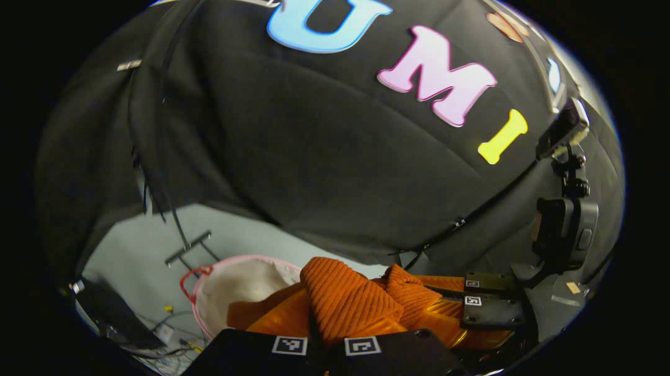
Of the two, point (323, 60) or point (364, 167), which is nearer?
point (323, 60)

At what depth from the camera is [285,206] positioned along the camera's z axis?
80.5 centimetres

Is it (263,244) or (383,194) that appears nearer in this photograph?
(383,194)

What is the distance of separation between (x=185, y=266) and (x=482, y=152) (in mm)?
1358

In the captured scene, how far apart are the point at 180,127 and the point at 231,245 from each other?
0.65 m

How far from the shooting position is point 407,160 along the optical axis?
612 mm

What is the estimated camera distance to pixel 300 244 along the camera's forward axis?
96.2 centimetres

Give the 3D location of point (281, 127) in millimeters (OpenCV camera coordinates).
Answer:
(-163, -212, 570)

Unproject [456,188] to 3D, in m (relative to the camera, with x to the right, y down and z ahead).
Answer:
(0.461, -0.004, 0.654)

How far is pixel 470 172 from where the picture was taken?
0.60 metres

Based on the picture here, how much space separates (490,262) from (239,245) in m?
1.12

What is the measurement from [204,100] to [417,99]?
669mm

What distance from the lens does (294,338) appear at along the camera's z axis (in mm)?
59

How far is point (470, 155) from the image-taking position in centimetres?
56.3

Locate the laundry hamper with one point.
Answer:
(237, 279)

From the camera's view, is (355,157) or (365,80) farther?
(355,157)

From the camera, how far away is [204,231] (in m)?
0.81

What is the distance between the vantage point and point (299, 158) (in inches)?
25.35
